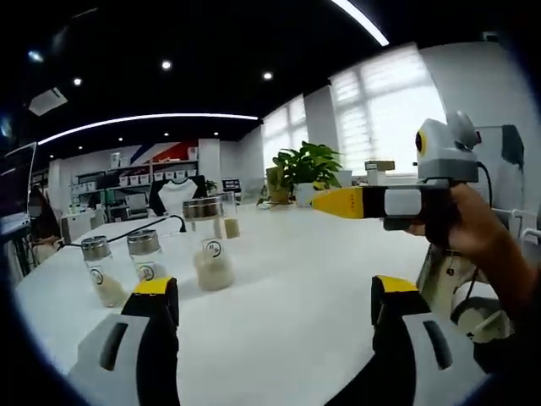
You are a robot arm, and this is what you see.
Operator: Camera-to-spot at pixel (123, 198) range, in metres?
Robot: around 3.68 m
Operator: Tell me which of the spot at pixel (227, 270) and the spot at pixel (351, 174) sits nearer to the lens.
Robot: the spot at pixel (227, 270)
Operator: I'm trying to figure out if the spot at pixel (232, 299) or the spot at pixel (139, 150) is closer to the camera. Which?
Robot: the spot at pixel (232, 299)
Operator: From where this photo was taken, how far away is the spot at pixel (352, 106), in metres?
Robot: around 2.27 m
Operator: Range to the spot at pixel (306, 209), in metres?
Robot: around 0.90 m
